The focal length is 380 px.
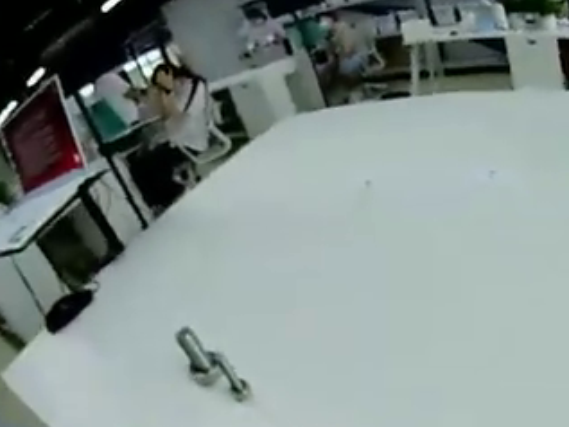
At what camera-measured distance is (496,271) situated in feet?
1.244

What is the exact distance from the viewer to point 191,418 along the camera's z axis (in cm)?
33.0

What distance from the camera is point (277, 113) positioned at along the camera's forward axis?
142.20 inches

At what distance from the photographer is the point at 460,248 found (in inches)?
17.10

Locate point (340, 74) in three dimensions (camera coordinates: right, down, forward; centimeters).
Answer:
(69.5, -167.4, 431.1)

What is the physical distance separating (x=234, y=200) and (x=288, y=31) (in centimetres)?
370.3

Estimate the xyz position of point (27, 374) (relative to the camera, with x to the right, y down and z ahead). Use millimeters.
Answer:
(-422, 253, 479)

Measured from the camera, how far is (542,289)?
1.086ft

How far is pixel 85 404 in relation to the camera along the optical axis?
385 millimetres

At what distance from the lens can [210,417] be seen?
32.7 centimetres

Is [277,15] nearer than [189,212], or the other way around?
[189,212]

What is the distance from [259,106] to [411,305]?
3.394 m

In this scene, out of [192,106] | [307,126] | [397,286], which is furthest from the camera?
[192,106]

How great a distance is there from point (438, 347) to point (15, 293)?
241.8 centimetres

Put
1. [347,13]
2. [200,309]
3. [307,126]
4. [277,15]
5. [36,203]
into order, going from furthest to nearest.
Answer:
[347,13] → [277,15] → [307,126] → [36,203] → [200,309]

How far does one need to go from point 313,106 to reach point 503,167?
3798 mm

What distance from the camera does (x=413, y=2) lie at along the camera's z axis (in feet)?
14.142

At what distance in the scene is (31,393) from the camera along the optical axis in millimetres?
432

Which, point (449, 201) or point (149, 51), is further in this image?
point (149, 51)

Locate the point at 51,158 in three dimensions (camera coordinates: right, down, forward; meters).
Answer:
(-0.553, -0.156, 0.792)

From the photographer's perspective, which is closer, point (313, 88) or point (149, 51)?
point (313, 88)

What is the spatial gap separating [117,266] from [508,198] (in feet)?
2.383

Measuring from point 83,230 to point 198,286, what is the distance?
1949 mm
